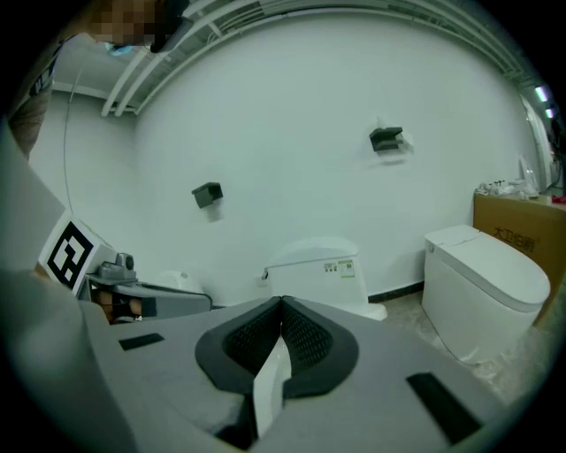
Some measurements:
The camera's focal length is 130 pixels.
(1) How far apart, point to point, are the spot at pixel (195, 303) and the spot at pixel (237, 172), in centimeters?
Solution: ~80.3cm
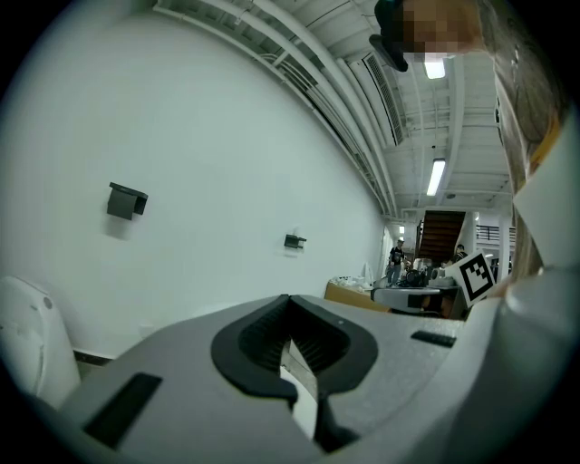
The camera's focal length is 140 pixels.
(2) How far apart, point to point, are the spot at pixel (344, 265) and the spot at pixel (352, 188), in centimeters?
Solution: ~124.8cm
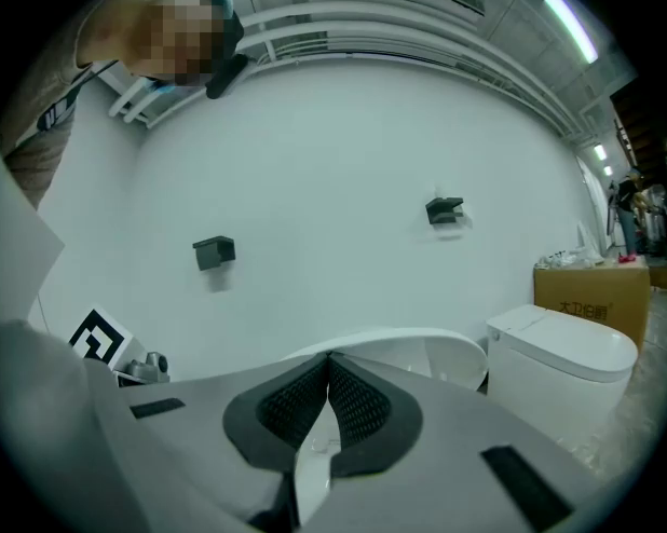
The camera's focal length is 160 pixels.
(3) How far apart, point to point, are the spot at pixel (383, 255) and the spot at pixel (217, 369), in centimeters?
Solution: ~106.6cm
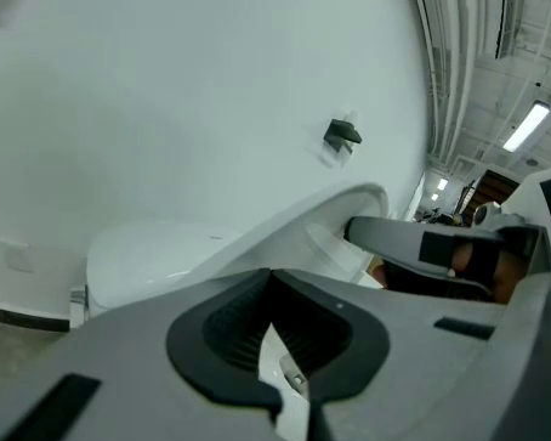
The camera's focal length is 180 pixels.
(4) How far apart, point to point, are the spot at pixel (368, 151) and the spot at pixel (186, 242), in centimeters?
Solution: ~118.3cm
